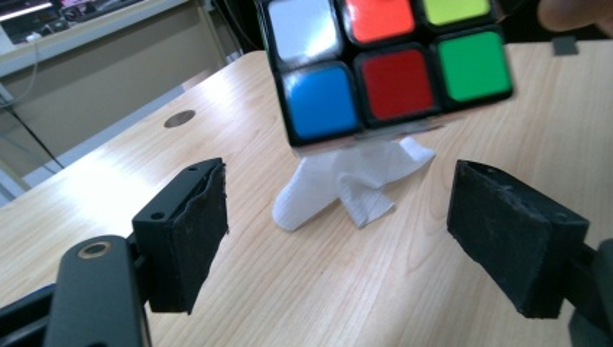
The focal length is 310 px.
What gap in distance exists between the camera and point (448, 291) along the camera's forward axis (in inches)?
6.87

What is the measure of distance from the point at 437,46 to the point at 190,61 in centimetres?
186.5

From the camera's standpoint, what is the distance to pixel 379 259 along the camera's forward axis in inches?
7.91

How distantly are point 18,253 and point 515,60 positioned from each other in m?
0.561

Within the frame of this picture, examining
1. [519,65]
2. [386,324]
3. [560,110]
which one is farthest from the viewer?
[519,65]

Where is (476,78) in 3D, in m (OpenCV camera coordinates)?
(0.043, -0.024, 0.079)

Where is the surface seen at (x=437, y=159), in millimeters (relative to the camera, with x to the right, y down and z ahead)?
(109, -11, 259)

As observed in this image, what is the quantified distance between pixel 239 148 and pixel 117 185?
0.481ft

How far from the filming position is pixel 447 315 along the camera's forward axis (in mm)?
165

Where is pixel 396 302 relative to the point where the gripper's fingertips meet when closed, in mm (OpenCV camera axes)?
(41, 71, 65)

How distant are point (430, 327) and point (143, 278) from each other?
0.490ft

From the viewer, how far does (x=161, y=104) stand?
1636mm

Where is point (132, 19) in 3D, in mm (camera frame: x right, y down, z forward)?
(-789, -700, 1413)

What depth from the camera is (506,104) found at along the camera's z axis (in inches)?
11.59

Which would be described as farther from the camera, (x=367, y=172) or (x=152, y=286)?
(x=367, y=172)

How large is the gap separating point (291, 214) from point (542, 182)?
0.179 metres

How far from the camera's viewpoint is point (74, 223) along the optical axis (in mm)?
321

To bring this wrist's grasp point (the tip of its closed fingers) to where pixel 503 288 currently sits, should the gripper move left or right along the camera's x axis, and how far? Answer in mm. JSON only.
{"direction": "right", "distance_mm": 40}

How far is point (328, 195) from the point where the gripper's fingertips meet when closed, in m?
0.140

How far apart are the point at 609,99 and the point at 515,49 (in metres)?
0.136

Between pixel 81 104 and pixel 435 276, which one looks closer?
pixel 435 276

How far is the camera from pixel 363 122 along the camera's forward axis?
8.1cm

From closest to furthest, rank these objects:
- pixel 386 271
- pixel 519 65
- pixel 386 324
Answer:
pixel 386 324, pixel 386 271, pixel 519 65

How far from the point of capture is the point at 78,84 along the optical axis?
1.324 metres

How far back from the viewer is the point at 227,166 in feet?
1.082

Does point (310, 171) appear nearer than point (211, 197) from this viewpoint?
No

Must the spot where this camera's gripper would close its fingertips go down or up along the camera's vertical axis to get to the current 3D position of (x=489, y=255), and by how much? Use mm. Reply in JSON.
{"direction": "down", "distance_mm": 20}
